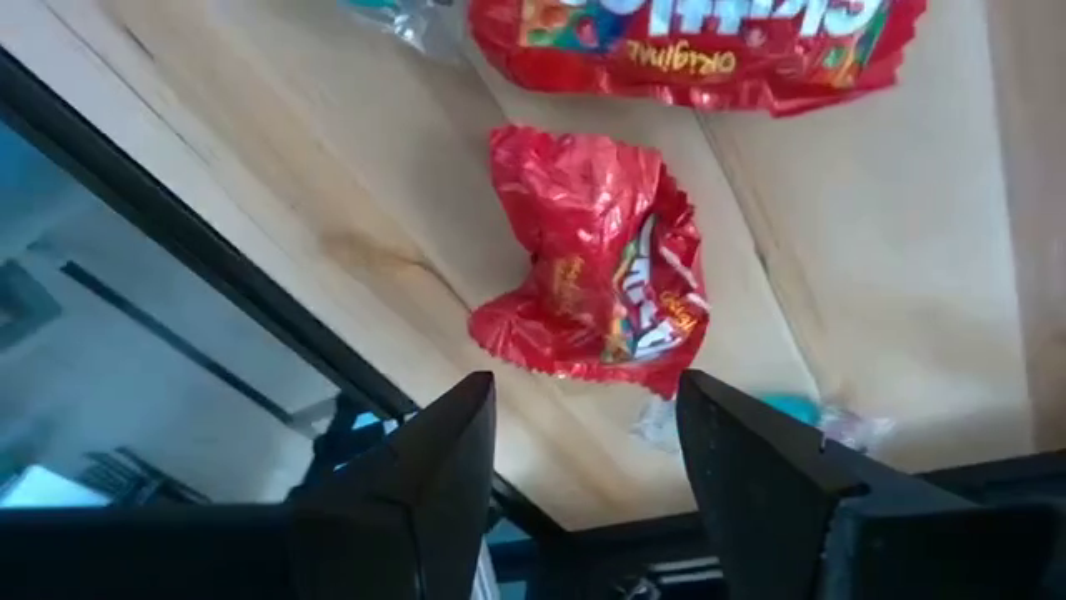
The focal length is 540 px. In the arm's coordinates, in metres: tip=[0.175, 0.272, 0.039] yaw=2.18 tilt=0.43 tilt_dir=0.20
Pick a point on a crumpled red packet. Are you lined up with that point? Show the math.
Crumpled red packet: at (595, 267)
Spot straight below the gripper: (607, 315)
Offset right in the image: about -0.004 m
Offset up in the image: about 0.014 m
Image right, in the arm's axes = (cos(yaw), sin(yaw)) = (cos(2.18), sin(2.18)) = (-0.572, 0.820)
Image up, in the arm's axes = (-sin(yaw), cos(yaw)) = (-0.820, -0.572)
Move = offset right * image right + offset up * image up = -0.004 * (-0.572, 0.820) + 0.014 * (-0.820, -0.572) = (-0.009, -0.011) m
New position = tip + move = (0.175, 0.272) + (-0.009, -0.011) = (0.166, 0.261) m
Distance to move = sqrt((-0.009)^2 + (-0.011)^2) = 0.014 m
Lined up (within 0.02 m)? 0.014 < 0.02, so yes
